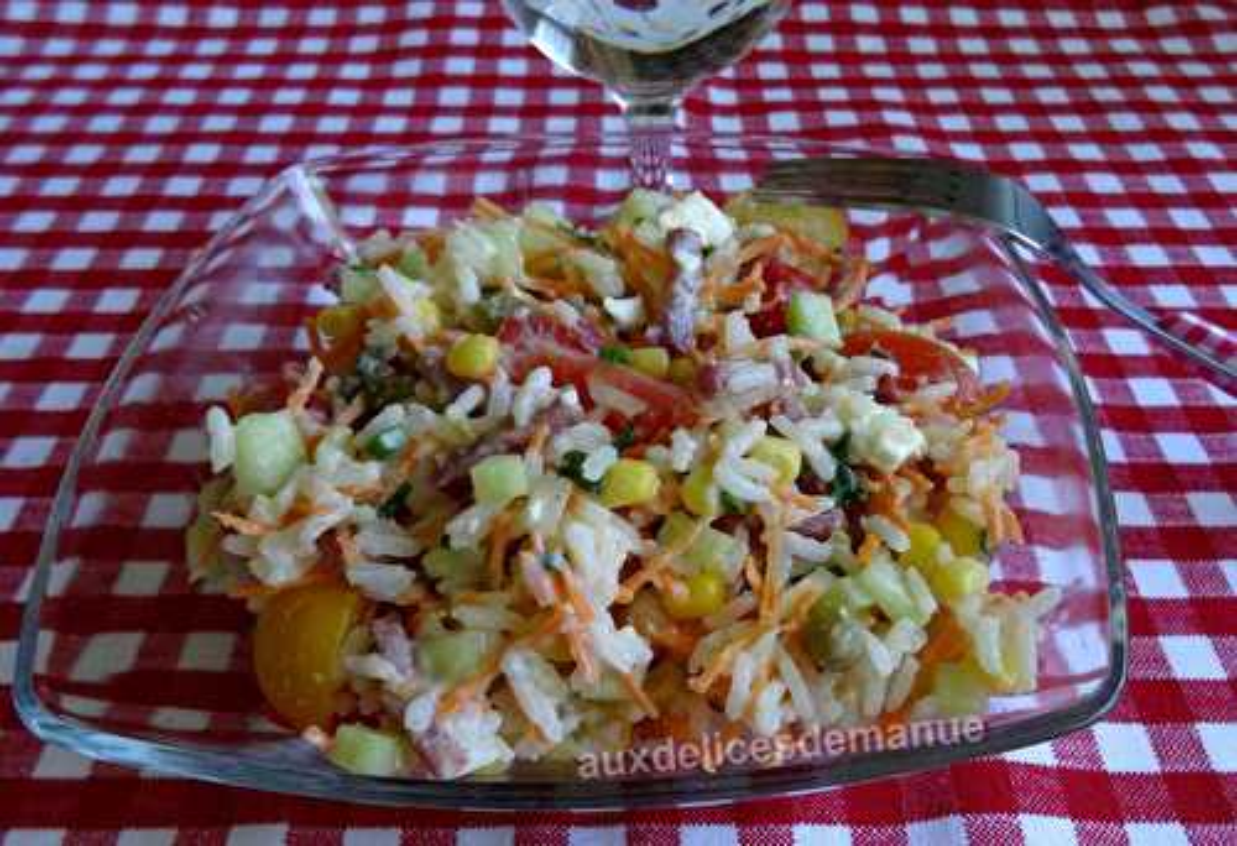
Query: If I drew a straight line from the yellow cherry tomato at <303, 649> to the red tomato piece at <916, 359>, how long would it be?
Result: about 142 mm
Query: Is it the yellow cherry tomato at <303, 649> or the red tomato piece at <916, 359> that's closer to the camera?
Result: the yellow cherry tomato
